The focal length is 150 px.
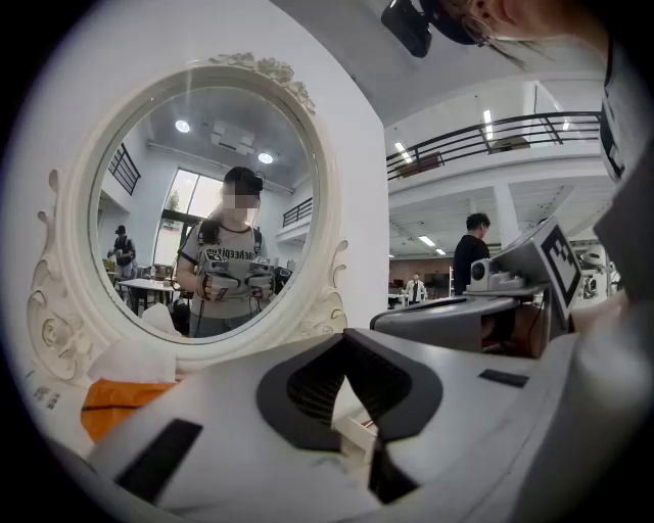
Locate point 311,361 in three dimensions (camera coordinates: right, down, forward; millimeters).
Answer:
(-11, 52, 69)

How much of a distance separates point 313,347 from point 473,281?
155 mm

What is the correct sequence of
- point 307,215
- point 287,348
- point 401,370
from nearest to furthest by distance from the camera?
1. point 401,370
2. point 287,348
3. point 307,215

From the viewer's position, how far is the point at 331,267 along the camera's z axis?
1.192 ft

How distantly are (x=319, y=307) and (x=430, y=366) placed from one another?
1.023 feet

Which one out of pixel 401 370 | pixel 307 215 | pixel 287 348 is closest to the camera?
pixel 401 370

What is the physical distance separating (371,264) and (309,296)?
28.1 cm

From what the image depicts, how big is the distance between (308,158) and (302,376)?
41.3 centimetres

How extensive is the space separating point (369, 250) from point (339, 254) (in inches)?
6.73

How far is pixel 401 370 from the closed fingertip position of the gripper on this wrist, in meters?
0.059

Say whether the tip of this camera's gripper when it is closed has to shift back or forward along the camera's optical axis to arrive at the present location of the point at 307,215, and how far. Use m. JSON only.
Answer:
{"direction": "forward", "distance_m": 0.234}

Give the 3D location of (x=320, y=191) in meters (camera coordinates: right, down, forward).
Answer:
(-0.032, -0.161, 0.349)

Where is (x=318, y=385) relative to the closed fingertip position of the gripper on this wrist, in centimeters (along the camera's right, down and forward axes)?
(-1.7, 2.0, -3.6)

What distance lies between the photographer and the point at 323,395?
3.10 inches

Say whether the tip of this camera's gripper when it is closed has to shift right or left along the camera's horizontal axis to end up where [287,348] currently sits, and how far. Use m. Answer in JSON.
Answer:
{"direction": "left", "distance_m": 0.035}

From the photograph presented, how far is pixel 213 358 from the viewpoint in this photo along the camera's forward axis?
179 millimetres

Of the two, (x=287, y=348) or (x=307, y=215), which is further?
(x=307, y=215)

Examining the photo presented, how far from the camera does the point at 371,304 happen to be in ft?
1.700

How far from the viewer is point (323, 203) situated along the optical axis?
13.66 inches

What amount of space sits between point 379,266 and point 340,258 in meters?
0.232

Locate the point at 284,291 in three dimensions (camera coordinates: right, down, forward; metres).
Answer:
(-0.094, 0.063, 0.284)

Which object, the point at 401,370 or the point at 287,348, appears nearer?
the point at 401,370

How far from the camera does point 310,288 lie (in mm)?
315

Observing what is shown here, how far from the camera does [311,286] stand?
0.316 metres

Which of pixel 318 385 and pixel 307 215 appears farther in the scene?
pixel 307 215

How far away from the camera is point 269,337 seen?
0.249 m

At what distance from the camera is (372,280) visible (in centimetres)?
52.6
